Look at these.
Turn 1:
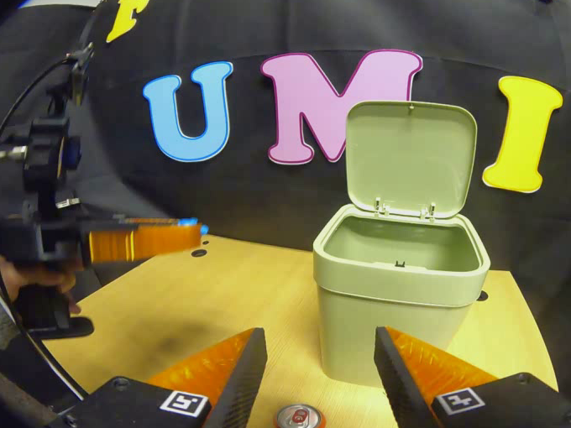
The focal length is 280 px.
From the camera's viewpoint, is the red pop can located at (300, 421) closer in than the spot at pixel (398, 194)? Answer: Yes.
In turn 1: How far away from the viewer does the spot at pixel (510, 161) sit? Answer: 15.9 in.
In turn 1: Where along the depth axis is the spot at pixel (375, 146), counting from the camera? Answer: 14.4 in.
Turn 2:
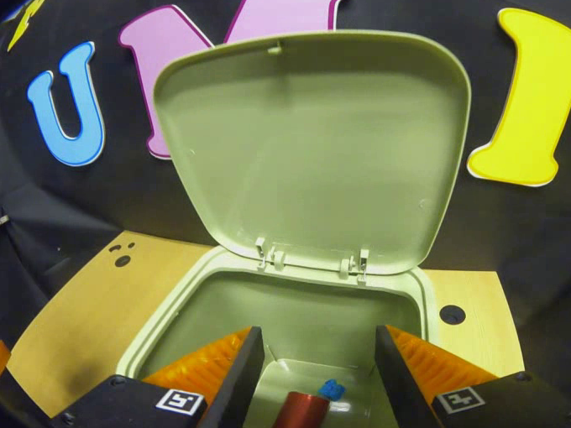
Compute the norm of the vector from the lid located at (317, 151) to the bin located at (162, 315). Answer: 6.8 in.
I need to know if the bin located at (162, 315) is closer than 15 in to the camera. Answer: Yes.
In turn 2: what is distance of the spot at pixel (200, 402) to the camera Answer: 2.6 in.
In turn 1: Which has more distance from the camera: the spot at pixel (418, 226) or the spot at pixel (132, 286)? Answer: The spot at pixel (132, 286).
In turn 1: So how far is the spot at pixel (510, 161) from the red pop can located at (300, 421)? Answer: 24.7 in.
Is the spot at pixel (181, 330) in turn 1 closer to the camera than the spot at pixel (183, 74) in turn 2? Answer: No.
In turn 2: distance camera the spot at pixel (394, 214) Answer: 6.4 in.
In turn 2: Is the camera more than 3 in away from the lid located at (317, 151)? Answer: Yes.
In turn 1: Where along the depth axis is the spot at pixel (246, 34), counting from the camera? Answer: 19.8 in.
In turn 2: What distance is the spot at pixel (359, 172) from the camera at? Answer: 6.0 in.
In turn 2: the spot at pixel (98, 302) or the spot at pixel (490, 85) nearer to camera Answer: The spot at pixel (490, 85).
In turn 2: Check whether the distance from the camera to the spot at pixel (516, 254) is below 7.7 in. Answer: No.
